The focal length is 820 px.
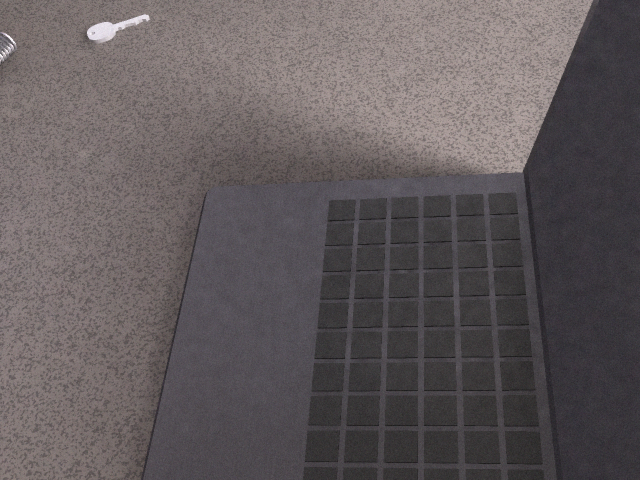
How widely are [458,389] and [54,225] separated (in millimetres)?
290

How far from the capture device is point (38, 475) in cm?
42.3

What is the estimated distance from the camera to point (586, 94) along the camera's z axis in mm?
389

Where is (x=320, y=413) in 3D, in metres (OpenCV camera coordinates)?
(0.000, 0.087, 0.407)

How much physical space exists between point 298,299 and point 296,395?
2.36 inches

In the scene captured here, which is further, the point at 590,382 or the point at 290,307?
the point at 290,307

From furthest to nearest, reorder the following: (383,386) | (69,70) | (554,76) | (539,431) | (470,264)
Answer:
(69,70) > (554,76) > (470,264) > (383,386) > (539,431)

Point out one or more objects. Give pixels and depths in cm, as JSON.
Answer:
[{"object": "key", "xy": [110, 29], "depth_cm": 66.6}]

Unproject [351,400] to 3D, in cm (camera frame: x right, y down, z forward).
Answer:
(1.6, 8.0, 40.9)

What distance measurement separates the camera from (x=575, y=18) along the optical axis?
0.592m

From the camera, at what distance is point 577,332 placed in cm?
36.3

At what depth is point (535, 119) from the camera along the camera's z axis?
1.749 ft

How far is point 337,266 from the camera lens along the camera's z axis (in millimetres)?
464

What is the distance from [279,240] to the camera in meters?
0.484

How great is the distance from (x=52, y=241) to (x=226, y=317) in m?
0.148

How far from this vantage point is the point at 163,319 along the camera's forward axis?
0.475 m

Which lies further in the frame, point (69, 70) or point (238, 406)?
point (69, 70)

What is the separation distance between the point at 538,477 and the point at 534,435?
2.1 cm
